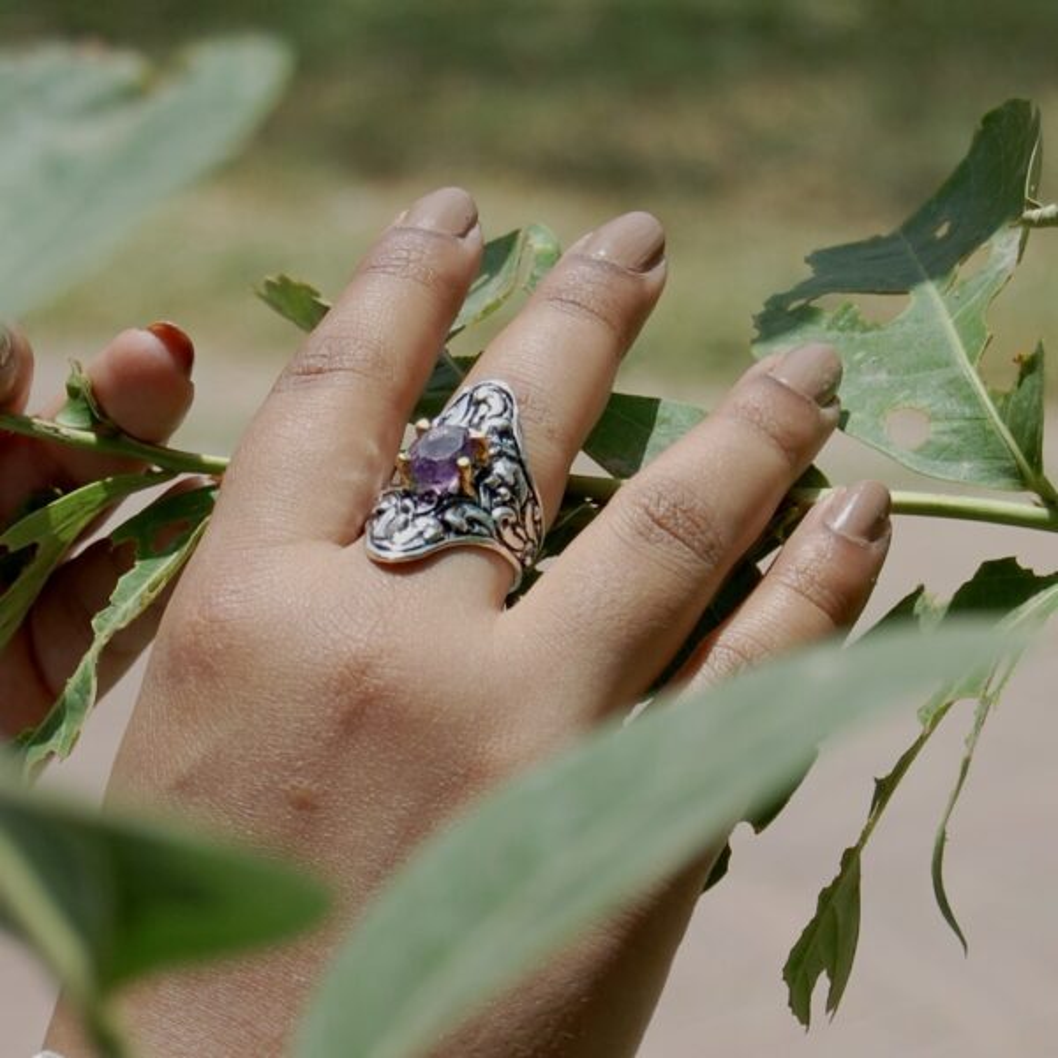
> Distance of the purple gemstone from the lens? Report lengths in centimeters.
Somewhere near 43.3 cm.
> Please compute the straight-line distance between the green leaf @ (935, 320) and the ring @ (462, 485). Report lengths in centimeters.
roughly 9.5 cm
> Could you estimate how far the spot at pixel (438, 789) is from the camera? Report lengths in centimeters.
Looks like 42.2 cm.
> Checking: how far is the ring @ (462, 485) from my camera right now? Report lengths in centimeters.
I'd estimate 43.3 cm.
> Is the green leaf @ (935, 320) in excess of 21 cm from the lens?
Yes
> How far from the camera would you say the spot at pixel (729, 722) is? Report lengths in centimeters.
About 22.9 cm from the camera.
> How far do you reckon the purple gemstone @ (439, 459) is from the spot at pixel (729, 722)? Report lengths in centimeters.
About 20.8 cm, straight-line.
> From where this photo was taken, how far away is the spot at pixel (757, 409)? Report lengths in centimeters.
44.8 cm from the camera.
